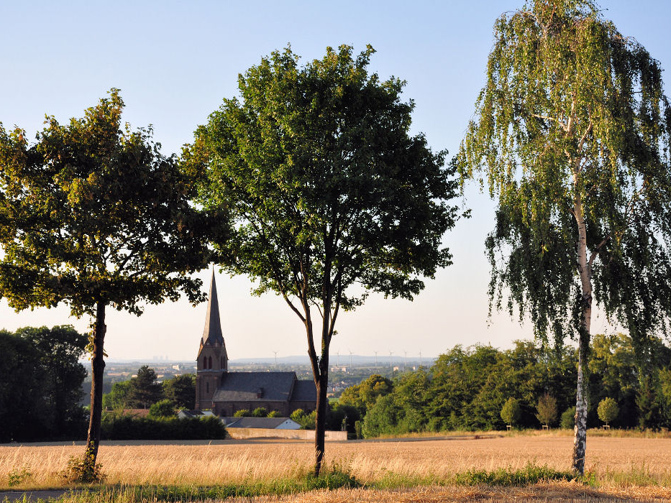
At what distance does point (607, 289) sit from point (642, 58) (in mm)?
7326

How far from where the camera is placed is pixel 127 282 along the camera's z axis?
16.6 meters

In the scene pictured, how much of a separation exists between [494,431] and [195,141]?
51.7 m

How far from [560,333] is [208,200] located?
11.6m

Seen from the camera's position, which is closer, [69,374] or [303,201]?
[303,201]

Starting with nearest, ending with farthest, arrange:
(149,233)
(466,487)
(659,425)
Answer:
1. (466,487)
2. (149,233)
3. (659,425)

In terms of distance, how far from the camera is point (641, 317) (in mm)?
18293

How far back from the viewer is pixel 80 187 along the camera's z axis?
1513 centimetres

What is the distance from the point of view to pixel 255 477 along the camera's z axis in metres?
15.9

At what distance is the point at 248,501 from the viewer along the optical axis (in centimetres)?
1242

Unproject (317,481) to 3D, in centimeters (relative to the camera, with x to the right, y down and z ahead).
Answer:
(-45, 578, 1510)

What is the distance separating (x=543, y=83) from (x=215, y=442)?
42.8 metres

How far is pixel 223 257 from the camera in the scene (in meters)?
17.8

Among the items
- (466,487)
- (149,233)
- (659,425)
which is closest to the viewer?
(466,487)

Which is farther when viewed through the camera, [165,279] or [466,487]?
[165,279]

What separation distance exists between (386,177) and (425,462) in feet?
37.4

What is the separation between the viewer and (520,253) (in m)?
19.5

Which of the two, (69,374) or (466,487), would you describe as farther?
(69,374)

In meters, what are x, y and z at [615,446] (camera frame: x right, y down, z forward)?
(19.98, 13.90, 42.25)

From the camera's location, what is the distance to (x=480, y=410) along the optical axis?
63579 mm

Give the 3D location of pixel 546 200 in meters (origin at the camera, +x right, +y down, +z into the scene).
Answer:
(6.49, -1.59, 18.33)

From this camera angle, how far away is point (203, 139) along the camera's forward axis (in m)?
18.9

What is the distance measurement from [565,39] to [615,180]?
5115 millimetres
